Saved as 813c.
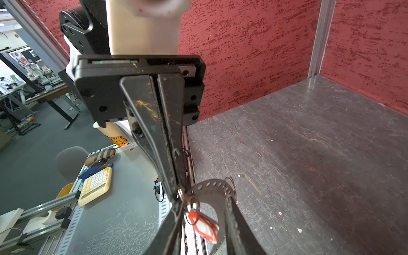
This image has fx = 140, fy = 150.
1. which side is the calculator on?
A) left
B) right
A) left
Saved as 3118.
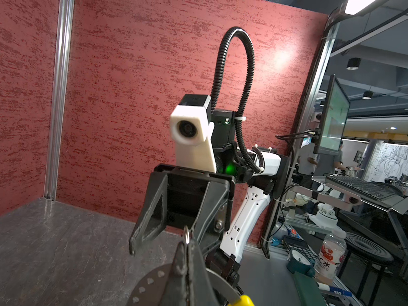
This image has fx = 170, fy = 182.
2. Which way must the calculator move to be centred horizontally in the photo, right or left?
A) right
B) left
B) left
